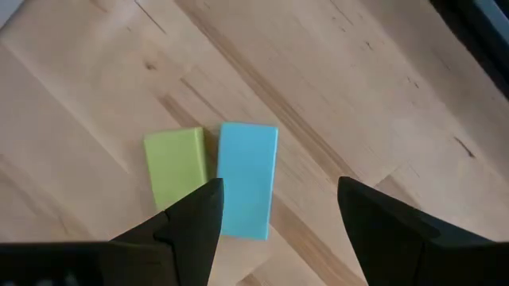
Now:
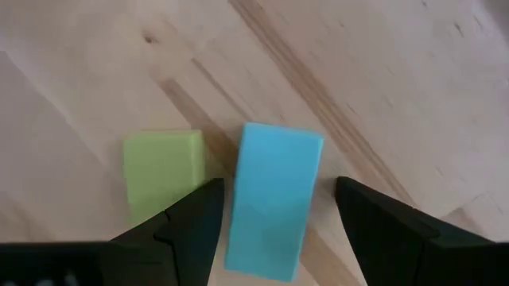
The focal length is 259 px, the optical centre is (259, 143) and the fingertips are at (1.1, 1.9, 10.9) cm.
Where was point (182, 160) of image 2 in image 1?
[189, 151]
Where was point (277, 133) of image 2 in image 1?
[245, 127]
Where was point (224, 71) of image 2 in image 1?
[205, 86]
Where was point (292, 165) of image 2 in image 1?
[257, 150]
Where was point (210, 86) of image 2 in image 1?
[195, 97]
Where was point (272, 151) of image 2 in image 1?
[242, 141]
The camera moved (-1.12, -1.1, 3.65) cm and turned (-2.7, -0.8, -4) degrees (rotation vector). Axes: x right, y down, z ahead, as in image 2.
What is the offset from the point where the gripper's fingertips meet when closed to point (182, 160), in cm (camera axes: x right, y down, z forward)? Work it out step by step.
Match in image 1: (189, 151)
Lens distortion: small
Without the rotation = (189, 151) rotated by (2.7, 0.8, 4) degrees = (193, 134)
Disparity in y = 134 - 160 = -26 px
Pixels from centre = 134 - 143 = -9 px
Depth = (focal length * move down - pixels from centre * move ahead) / disparity = (259 * (-1.1) - (-9) * 3.65) / (-26) = (-284.9 - (-32.85)) / (-26) = -252.05 / (-26) = 9.7 cm
Right of the camera = (x - centre x) * depth / focal length = (182 - 259) * 9.7 / 259 = -2.9 cm
Down from the camera = (y - centre y) * depth / focal length = (160 - 143) * 9.7 / 259 = 0.6 cm
From the fingertips = (right, down, depth) - fingertips = (-2.9, 0.6, 9.7) - (1.1, 1.9, 10.9) = (-4.0, -1.3, -1.2) cm
Between the fingers? maybe
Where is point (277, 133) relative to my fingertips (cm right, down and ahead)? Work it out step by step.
Match in image 1: (245, 127)
Lens distortion: small
Without the rotation = (245, 127) rotated by (2.7, 0.8, 4) degrees = (250, 114)
Disparity in x = 250 - 277 = -27 px
Pixels from centre = 250 - 259 = -9 px
Depth = (focal length * move right - pixels from centre * move ahead) / disparity = (259 * (-1.12) - (-9) * 3.65) / (-27) = (-290.08 - (-32.85)) / (-27) = -257.23 / (-27) = 9.5 cm
Right of the camera = (x - centre x) * depth / focal length = (277 - 259) * 9.5 / 259 = 0.7 cm
Down from the camera = (y - centre y) * depth / focal length = (133 - 143) * 9.5 / 259 = -0.4 cm
From the fingertips = (right, down, depth) - fingertips = (0.7, -0.4, 9.5) - (1.1, 1.9, 10.9) = (-0.4, -2.3, -1.4) cm
Between the fingers? no
